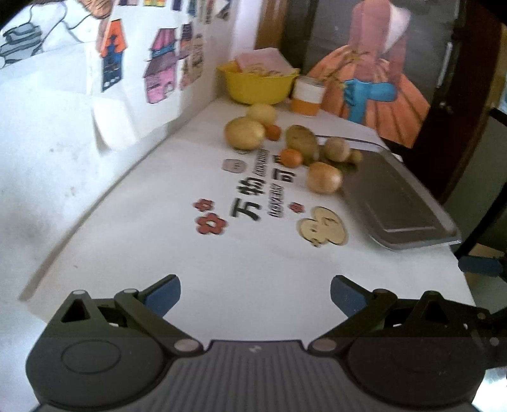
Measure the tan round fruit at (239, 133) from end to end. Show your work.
Actual size ~ 6.2 cm
Edge pixels: (224, 133), (265, 133)
Size in the image = 265 - 224 = 41 px
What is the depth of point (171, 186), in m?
0.265
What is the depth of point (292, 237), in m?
0.237
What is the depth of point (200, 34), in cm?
32.5
